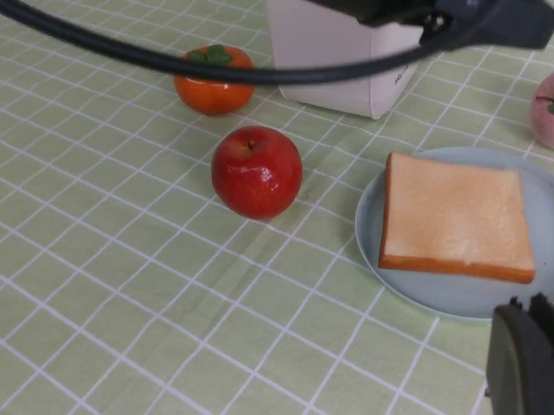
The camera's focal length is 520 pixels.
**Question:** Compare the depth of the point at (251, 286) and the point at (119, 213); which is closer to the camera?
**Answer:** When the point at (251, 286) and the point at (119, 213) are compared by distance to the camera, the closer is the point at (251, 286).

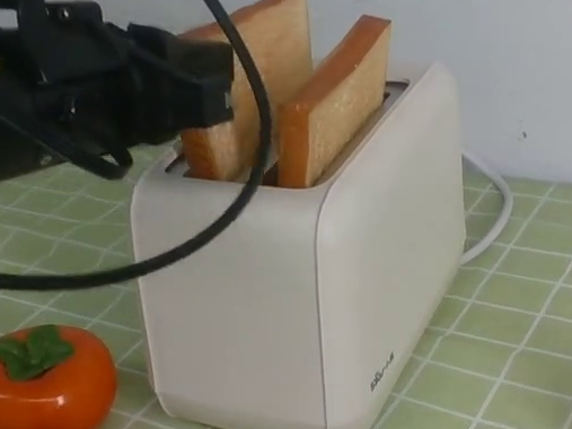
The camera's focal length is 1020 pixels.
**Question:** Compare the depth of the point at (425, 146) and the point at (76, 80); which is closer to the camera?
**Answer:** When the point at (425, 146) and the point at (76, 80) are compared by distance to the camera, the closer is the point at (76, 80).

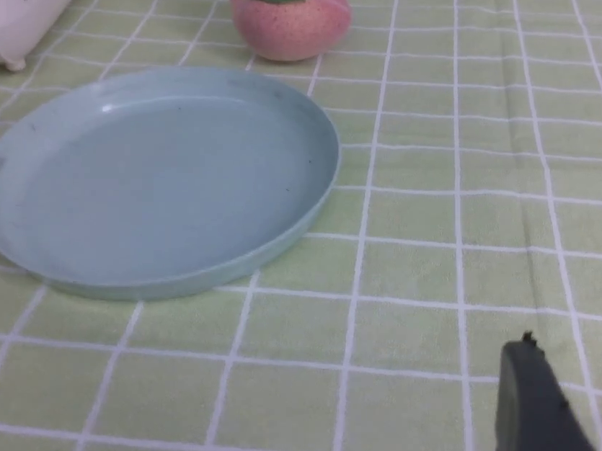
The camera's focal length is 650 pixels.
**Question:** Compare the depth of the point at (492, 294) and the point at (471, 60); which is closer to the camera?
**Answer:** When the point at (492, 294) and the point at (471, 60) are compared by distance to the camera, the closer is the point at (492, 294).

